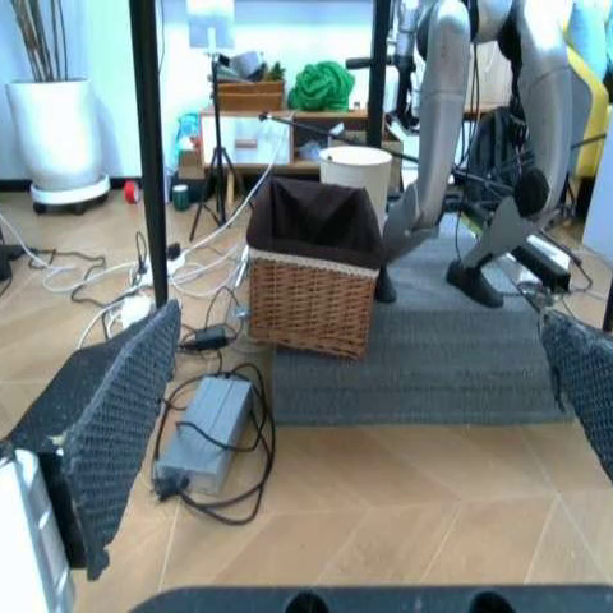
In the real world, how long is the wicker basket at [310, 303] in cm? Reply in plain English.
The longest measurement of the wicker basket at [310, 303] is around 28.2 cm.
Along the viewing direction, how far away is the wicker basket at [310, 303] in cm? Reply in plain English.
The distance from the camera to the wicker basket at [310, 303] is 96.1 cm.
